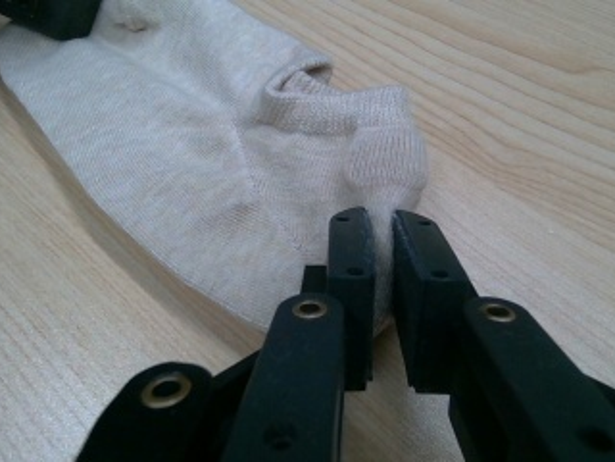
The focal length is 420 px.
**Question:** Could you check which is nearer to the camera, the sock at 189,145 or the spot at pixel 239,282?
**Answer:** That would be the spot at pixel 239,282.

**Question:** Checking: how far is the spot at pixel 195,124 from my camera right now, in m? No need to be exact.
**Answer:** Looks like 0.14 meters.

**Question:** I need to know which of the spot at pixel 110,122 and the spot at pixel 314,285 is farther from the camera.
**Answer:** Farther: the spot at pixel 110,122

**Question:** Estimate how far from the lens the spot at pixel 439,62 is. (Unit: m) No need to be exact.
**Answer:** I'd say 0.16 meters.

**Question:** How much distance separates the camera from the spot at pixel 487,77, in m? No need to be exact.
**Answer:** It's 0.16 meters away.

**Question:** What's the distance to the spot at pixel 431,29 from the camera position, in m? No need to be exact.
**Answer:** The camera is 0.18 meters from the spot at pixel 431,29.

